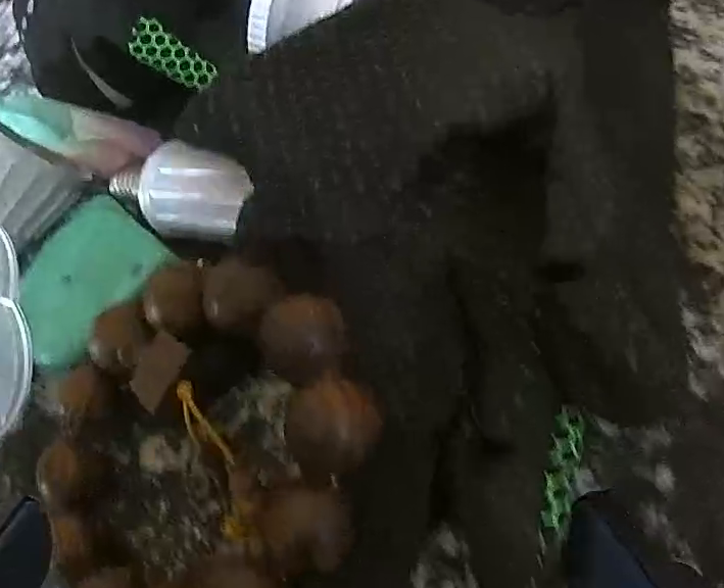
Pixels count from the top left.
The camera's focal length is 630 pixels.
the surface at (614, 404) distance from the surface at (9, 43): 17.4 inches
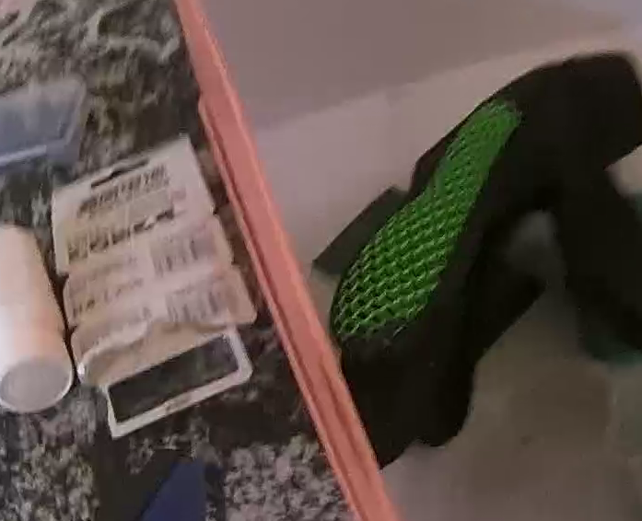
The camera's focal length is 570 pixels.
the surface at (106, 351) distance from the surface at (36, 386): 1.3 inches
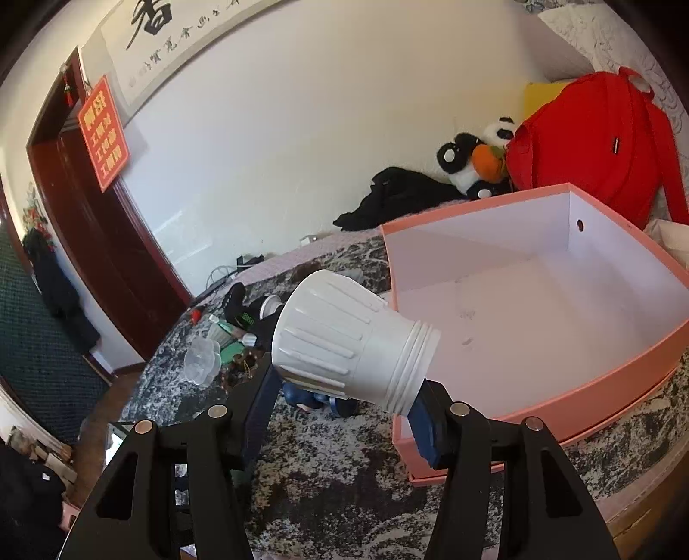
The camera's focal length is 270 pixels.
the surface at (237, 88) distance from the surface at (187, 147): 11.3 inches
